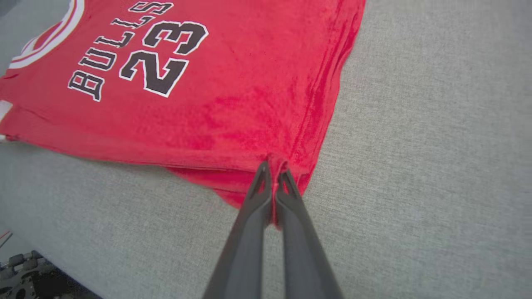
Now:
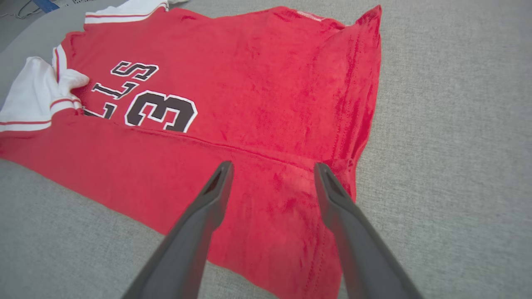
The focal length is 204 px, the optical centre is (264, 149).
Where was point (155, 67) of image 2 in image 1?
[170, 4]
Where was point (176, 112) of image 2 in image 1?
[189, 33]
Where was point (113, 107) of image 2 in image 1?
[131, 34]
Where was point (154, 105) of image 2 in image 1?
[170, 31]
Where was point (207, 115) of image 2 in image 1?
[217, 35]
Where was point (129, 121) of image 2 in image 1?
[146, 43]
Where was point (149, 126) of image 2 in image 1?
[165, 46]
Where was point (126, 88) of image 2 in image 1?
[143, 20]
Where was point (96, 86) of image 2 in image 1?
[115, 21]
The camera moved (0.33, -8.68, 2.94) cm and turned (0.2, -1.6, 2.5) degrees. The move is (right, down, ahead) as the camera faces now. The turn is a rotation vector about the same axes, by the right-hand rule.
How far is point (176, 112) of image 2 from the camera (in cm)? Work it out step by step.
In image 1: (189, 33)
Lens distortion: small
Without the rotation = (189, 33) rotated by (-0.2, 1.6, -2.5) degrees = (191, 38)
Shift in y = 38 - 112 = -74 px
Pixels from centre = 38 - 149 = -111 px
Depth = (focal length · move down - pixels from centre · move ahead) / shift = (204 · (-8.68) - (-111) · 2.94) / (-74) = (-1770.72 - (-326.34)) / (-74) = -1444.38 / (-74) = 19.5 cm
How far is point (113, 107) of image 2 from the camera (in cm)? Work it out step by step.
In image 1: (131, 34)
Lens distortion: small
Without the rotation = (131, 34) rotated by (-0.2, 1.6, -2.5) degrees = (134, 43)
Shift in y = 43 - 107 = -64 px
Pixels from centre = 43 - 149 = -106 px
Depth = (focal length · move down - pixels from centre · move ahead) / shift = (204 · (-8.68) - (-106) · 2.94) / (-64) = (-1770.72 - (-311.64)) / (-64) = -1459.08 / (-64) = 22.8 cm
